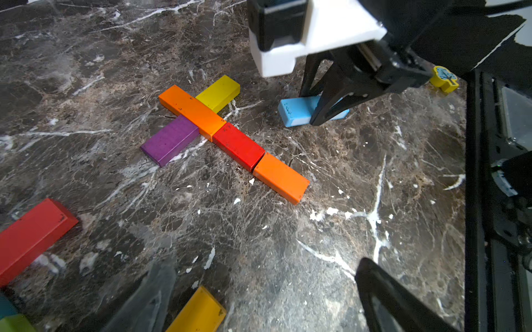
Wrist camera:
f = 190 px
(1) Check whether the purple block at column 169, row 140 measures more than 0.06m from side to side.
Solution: no
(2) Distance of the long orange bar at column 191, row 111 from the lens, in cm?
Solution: 23.5cm
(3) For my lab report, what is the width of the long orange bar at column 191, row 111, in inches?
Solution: 1.1in
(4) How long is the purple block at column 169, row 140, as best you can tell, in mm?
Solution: 59mm
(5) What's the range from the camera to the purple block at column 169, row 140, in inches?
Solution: 8.3in
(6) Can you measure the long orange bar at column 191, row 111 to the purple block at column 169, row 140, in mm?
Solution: 47mm
